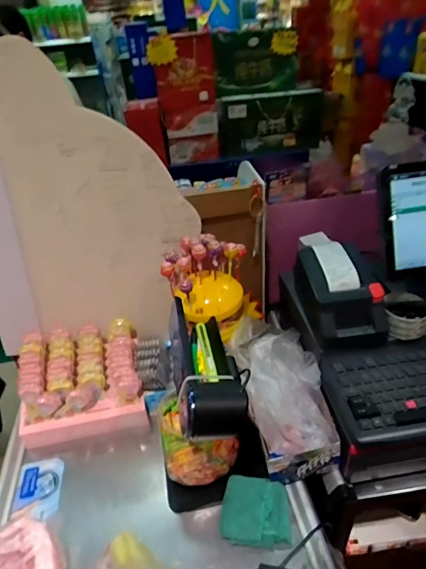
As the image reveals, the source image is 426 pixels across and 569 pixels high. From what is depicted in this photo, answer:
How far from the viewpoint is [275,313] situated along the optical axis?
0.974 meters

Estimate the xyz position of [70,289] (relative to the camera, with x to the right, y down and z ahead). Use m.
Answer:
(-0.287, 0.011, 0.780)

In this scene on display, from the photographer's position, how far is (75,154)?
0.660 metres

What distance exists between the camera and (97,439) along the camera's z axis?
75.2 cm

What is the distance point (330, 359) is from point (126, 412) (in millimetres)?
401

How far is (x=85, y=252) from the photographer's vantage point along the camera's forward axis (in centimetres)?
75.0

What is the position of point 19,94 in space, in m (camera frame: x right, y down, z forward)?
(-0.305, -0.299, 0.608)

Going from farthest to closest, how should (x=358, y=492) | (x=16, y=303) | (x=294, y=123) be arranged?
(x=294, y=123) > (x=16, y=303) > (x=358, y=492)

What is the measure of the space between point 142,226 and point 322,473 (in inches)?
21.09

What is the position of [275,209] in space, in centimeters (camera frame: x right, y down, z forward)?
(15.1, -18.2, 93.3)

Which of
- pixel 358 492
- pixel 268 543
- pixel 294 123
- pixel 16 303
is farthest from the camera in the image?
pixel 294 123

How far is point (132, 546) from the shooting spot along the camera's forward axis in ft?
1.879

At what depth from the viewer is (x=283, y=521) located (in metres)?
0.594

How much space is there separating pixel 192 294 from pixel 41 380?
0.336 m

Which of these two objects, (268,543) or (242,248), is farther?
(242,248)

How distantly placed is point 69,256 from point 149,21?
233.7 cm

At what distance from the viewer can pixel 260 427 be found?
0.619 meters

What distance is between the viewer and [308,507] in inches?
24.26

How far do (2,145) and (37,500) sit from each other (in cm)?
60.7

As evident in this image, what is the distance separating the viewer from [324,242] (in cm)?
81.3

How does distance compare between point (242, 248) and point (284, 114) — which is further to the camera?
point (284, 114)

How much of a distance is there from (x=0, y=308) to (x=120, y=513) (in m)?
0.445

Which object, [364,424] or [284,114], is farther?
[284,114]
